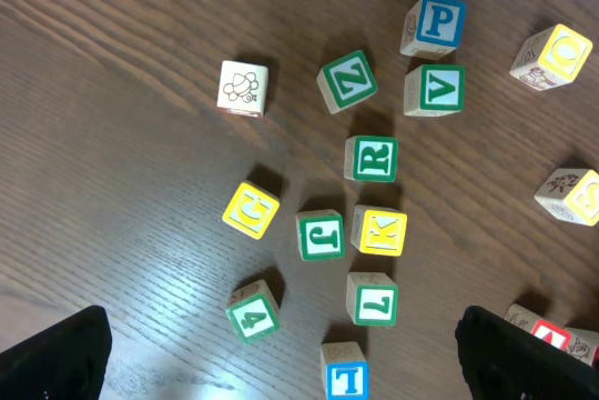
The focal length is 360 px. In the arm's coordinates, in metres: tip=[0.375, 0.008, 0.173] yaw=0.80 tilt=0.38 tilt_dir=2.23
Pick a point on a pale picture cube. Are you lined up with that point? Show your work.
Pale picture cube: at (242, 77)
Spot straight below the gripper: (266, 231)
Offset right in the image ≈ -0.018 m
Offset up in the image ≈ 0.103 m
Image right, in the arm's axes = (cos(yaw), sin(yaw)) = (cos(0.80), sin(0.80)) = (0.697, 0.717)
Image up, in the arm's axes = (-sin(yaw), cos(yaw)) = (-0.717, 0.697)
Move = offset right * image right + offset up * image up = -0.018 * (0.697, 0.717) + 0.103 * (-0.717, 0.697) = (-0.086, 0.059) m
Target = tip + move = (0.375, 0.008) + (-0.086, 0.059) = (0.289, 0.067) m
Length of the move = sqrt((-0.086)^2 + 0.059^2) = 0.104 m
Lined up (within 0.02 m)? 0.104 >= 0.02, so no
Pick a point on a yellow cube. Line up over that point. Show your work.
Yellow cube: at (252, 209)
Spot straight below the gripper: (266, 231)
Offset right in the image ≈ -0.010 m
Offset up in the image ≈ 0.015 m
Image right, in the arm's axes = (cos(yaw), sin(yaw)) = (cos(0.80), sin(0.80)) = (0.697, 0.717)
Image up, in the arm's axes = (-sin(yaw), cos(yaw)) = (-0.717, 0.697)
Move = offset right * image right + offset up * image up = -0.010 * (0.697, 0.717) + 0.015 * (-0.717, 0.697) = (-0.018, 0.003) m
Target = tip + move = (0.375, 0.008) + (-0.018, 0.003) = (0.357, 0.011) m
Length of the move = sqrt((-0.018)^2 + 0.003^2) = 0.018 m
Lined up before moving (within 0.02 m)? 0.018 < 0.02, so yes
